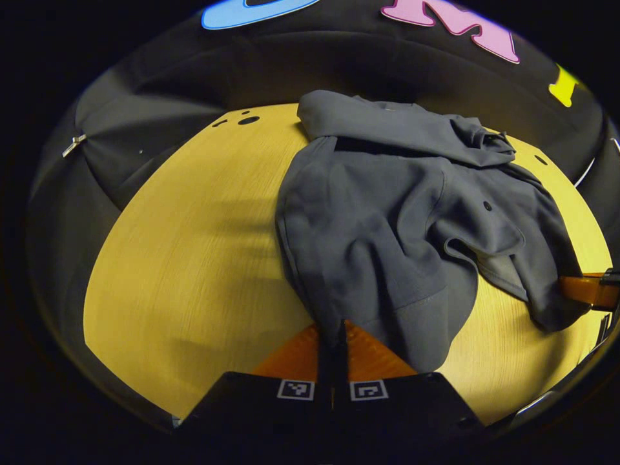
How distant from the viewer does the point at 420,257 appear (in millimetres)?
137

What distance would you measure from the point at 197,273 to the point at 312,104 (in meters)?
0.290

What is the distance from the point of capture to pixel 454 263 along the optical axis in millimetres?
137

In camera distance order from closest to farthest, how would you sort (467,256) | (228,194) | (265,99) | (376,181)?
(467,256) → (376,181) → (228,194) → (265,99)

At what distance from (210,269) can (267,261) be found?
0.185 feet

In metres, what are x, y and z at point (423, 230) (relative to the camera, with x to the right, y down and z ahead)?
(0.096, -0.003, 0.157)

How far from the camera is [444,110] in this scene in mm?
362

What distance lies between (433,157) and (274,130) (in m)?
0.281

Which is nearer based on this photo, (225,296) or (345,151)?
(225,296)

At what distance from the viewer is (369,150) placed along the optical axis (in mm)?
236

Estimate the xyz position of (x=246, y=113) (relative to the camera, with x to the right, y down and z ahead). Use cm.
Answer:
(-18.5, -36.7, 46.0)

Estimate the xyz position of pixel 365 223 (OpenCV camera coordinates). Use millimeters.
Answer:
(46, -8, 165)

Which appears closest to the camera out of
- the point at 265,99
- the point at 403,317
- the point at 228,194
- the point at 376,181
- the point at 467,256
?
the point at 403,317

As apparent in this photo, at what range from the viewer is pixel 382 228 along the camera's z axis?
0.157 meters

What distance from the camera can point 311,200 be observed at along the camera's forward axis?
179 millimetres

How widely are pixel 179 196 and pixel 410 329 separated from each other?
1.039 feet

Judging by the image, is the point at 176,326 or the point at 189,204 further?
the point at 189,204

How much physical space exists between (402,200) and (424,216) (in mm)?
25

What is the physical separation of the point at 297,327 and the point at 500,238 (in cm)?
19.7

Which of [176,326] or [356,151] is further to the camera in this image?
[356,151]

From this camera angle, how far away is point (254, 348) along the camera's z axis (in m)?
0.125

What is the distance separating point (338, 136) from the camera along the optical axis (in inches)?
8.91

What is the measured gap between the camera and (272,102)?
463mm
